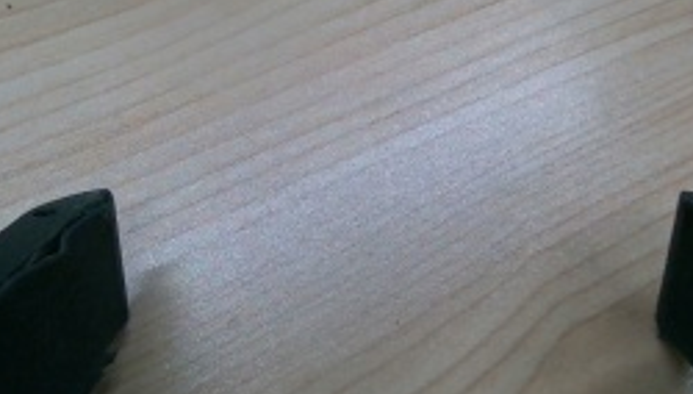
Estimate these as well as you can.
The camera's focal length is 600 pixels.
Input: Which is farther from the spot the photo was taken from, the spot at (536, 129) or the spot at (677, 237)? Tell me briefly.
Output: the spot at (536, 129)
Input: Please give distance of the spot at (20, 375) from the spot at (245, 289). Tell me briefly.
Output: It comes to 4 centimeters.
Input: The spot at (431, 129): more than 20 centimeters from the lens or not? Reply YES or NO.
Output: NO
Input: Can you tell how far the spot at (575, 18) is from the camera? Tell me briefly.
Output: I'd say 13 centimeters.
Input: Which of these is closer to the viewer: the spot at (245, 289) or the spot at (20, 375)? Tell me briefly.
Output: It's the spot at (20, 375).
Input: Estimate the distance that separates the spot at (431, 129) and the spot at (536, 129). Tell me briefly.
Output: Somewhere around 2 centimeters.
Input: What distance is the spot at (15, 267) from the camera at? Tell me briefly.
Output: Roughly 7 centimeters.
Input: What is the distance between the spot at (677, 237) and the spot at (15, 267), measured point to point? Tell me briefly.
Output: The distance is about 8 centimeters.
